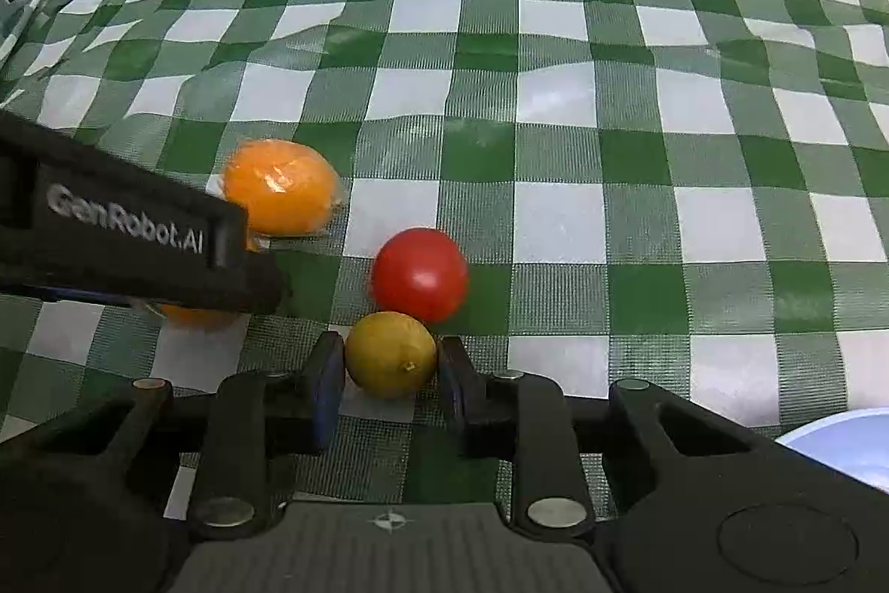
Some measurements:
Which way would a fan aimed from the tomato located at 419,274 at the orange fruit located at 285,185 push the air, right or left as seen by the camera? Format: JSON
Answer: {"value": "left"}
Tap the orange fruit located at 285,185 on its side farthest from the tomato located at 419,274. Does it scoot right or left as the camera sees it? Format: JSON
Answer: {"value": "right"}
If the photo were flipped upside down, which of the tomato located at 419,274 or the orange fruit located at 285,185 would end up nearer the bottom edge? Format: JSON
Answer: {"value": "the orange fruit"}
